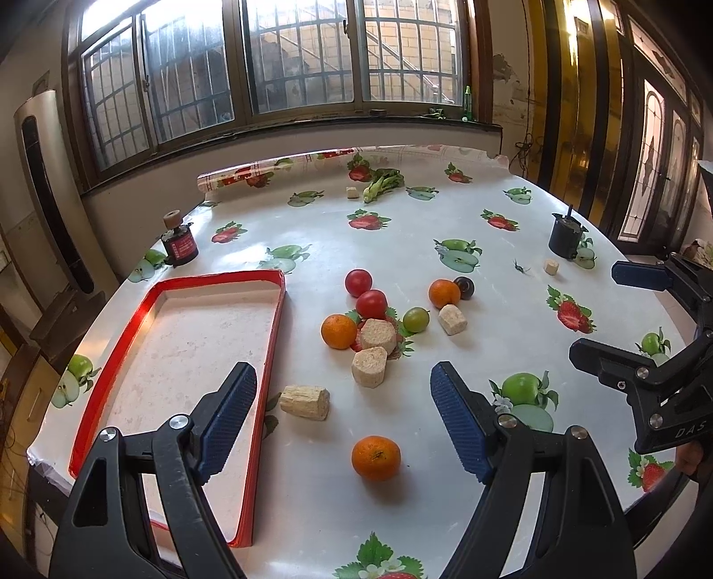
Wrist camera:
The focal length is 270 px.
Q: Compare the depth of point (272, 507) and point (376, 126); which is closer to the camera?
Options: point (376, 126) | point (272, 507)
A: point (272, 507)
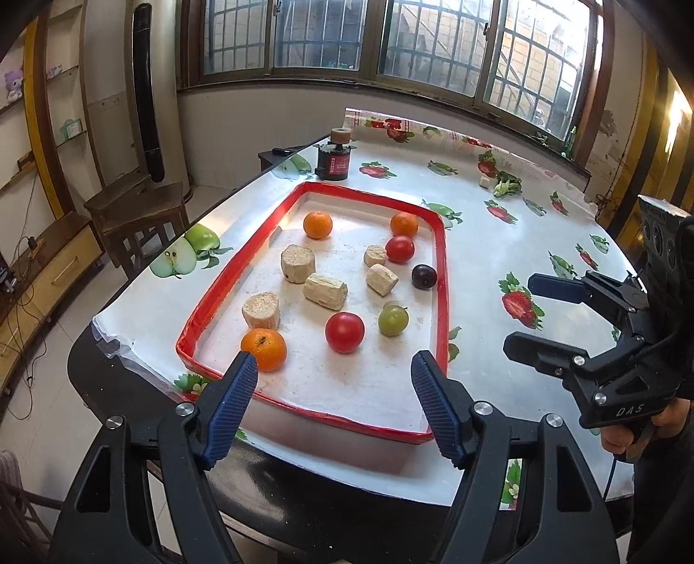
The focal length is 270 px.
Q: Compare the depth of point (214, 333) and point (220, 158); which is closer to the camera?
Options: point (220, 158) | point (214, 333)
A: point (214, 333)
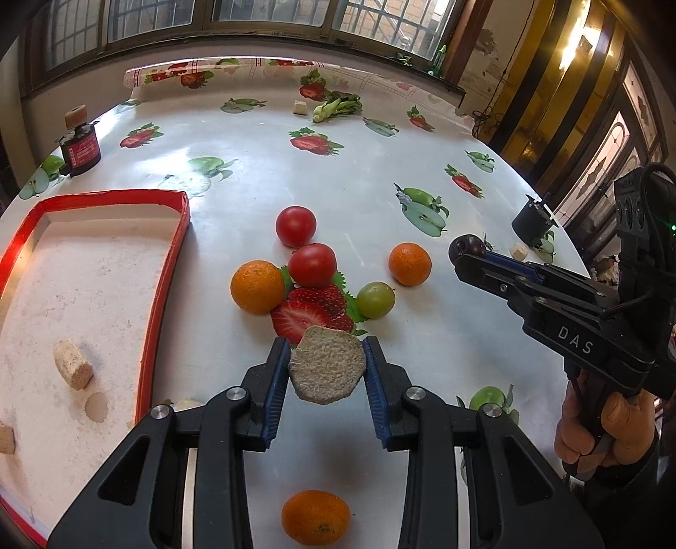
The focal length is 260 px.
Q: Compare the depth of point (203, 223) and point (370, 240); which is closer to the camera?
Options: point (370, 240) | point (203, 223)
A: point (203, 223)
